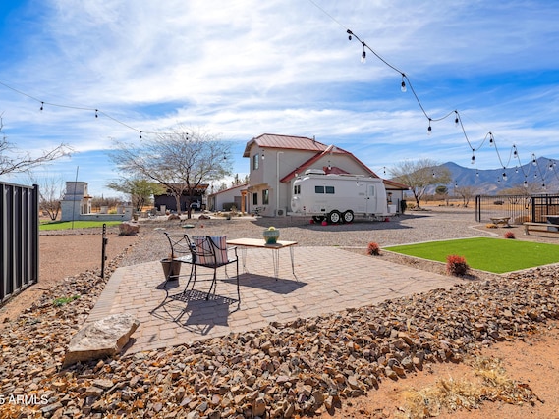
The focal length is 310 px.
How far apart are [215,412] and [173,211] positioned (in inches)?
1675

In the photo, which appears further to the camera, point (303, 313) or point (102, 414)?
point (303, 313)

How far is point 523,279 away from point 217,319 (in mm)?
5375

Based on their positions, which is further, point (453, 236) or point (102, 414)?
point (453, 236)

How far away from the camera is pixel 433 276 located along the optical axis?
5.83m

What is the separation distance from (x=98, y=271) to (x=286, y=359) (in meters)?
5.73

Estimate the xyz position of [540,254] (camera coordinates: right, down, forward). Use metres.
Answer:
(6.85, 1.18, 7.77)

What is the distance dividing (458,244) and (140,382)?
9.77 meters

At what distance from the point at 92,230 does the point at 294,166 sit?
13645mm

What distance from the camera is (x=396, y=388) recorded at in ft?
8.55

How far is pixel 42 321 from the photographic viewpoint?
405 cm

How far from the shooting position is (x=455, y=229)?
47.6 feet

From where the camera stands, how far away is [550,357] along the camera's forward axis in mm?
3024

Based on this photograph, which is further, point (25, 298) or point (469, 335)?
point (25, 298)

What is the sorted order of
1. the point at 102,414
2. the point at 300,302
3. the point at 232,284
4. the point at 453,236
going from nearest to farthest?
1. the point at 102,414
2. the point at 300,302
3. the point at 232,284
4. the point at 453,236

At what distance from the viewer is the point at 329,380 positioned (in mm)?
2572

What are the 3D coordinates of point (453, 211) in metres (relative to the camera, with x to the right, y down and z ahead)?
(18.90, 0.21, 32.56)

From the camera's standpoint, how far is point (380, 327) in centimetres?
340

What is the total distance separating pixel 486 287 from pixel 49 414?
225 inches

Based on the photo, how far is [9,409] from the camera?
231cm

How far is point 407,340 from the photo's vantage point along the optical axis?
315 centimetres

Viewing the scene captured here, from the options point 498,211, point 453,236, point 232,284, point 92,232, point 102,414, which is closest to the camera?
point 102,414

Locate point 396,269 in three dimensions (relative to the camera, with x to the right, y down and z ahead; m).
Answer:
(2.47, 1.26, 6.36)
